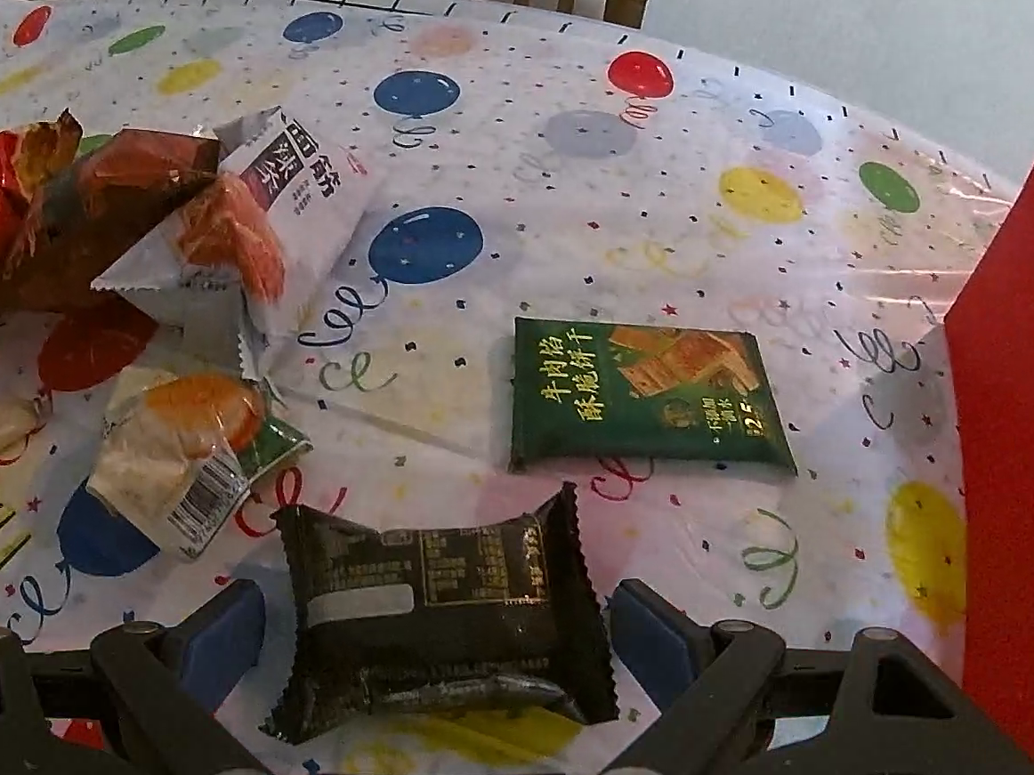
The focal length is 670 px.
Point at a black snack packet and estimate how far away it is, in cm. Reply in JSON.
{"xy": [446, 622], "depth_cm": 13.1}
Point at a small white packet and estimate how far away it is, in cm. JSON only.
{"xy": [179, 462], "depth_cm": 14.4}
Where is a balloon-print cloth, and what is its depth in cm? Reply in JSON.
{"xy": [535, 195], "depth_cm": 25.5}
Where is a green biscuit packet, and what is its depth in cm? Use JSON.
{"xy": [650, 399], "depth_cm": 18.1}
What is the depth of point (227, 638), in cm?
10.8
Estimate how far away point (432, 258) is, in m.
0.231
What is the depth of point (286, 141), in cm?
20.0
